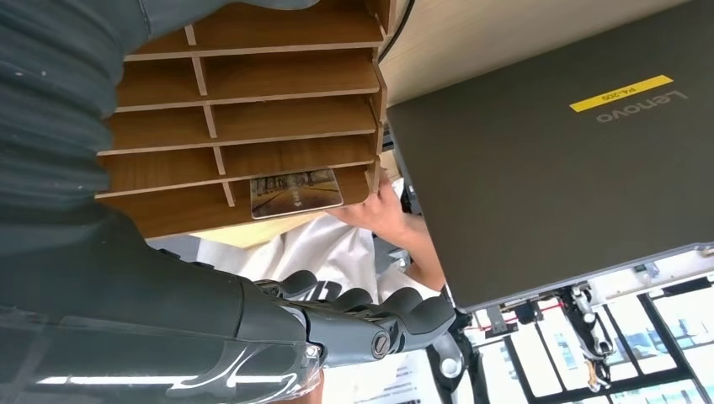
### What's the z-distance of the box at (253,93) from the camera?
Maybe 20 cm.

### Please estimate the real-world length of the picture-printed card at (297,192), taking its longest visible dimension.
Somewhere around 6 cm.

### distance from camera to the picture-printed card at (297,192)?
The camera is 23 cm from the picture-printed card at (297,192).

